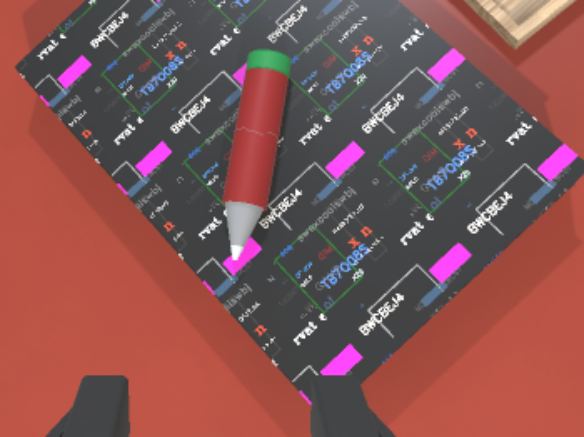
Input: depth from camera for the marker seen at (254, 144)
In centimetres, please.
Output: 34.0 centimetres.
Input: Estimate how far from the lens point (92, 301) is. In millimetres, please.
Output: 387 millimetres.
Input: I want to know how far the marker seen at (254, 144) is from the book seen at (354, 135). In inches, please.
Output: 1.8 inches.
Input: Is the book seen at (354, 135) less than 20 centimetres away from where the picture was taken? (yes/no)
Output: No.
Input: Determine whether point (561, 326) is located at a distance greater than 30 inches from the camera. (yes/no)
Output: No.
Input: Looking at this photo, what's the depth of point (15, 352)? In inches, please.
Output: 15.2 inches.
